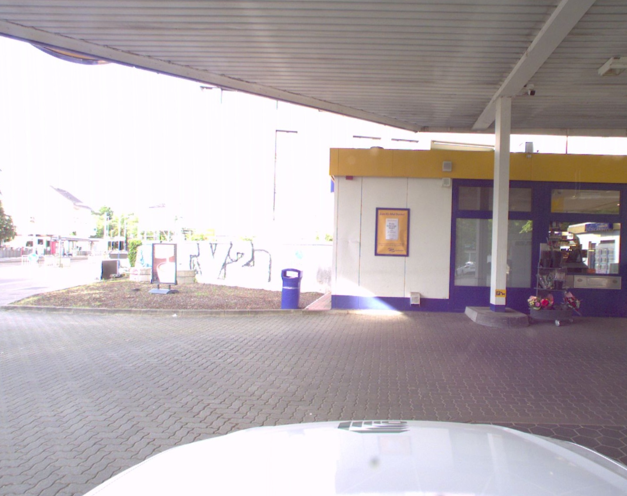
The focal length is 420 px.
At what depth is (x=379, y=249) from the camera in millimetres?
9218

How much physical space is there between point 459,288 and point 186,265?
14306 mm

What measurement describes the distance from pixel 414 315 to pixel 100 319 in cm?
691

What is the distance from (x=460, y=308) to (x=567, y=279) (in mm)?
2420

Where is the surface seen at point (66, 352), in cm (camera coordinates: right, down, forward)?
(-372, 159, 703)

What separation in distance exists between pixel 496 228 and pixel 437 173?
1.83 metres

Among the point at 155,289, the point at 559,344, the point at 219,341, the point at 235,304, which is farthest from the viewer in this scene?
the point at 155,289

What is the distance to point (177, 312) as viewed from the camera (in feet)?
33.1

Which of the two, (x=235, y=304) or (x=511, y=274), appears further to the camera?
(x=235, y=304)

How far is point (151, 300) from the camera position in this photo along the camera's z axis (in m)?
11.7

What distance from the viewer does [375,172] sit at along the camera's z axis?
9.18 meters

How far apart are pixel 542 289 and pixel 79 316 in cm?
1023

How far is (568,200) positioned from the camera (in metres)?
10.9

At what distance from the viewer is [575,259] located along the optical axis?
9.99m

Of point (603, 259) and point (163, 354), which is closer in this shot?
point (163, 354)

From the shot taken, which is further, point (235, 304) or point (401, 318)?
point (235, 304)

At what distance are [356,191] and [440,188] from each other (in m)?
1.85

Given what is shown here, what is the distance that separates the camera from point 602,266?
9111 mm

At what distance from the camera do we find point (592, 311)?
8.48 meters

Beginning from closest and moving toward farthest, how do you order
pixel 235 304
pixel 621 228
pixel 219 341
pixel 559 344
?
pixel 559 344, pixel 219 341, pixel 621 228, pixel 235 304

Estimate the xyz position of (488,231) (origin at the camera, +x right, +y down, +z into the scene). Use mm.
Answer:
(3930, -370, 8985)

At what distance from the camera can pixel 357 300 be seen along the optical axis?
9.32 metres

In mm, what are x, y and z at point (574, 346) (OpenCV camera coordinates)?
(4040, 1500, 6020)
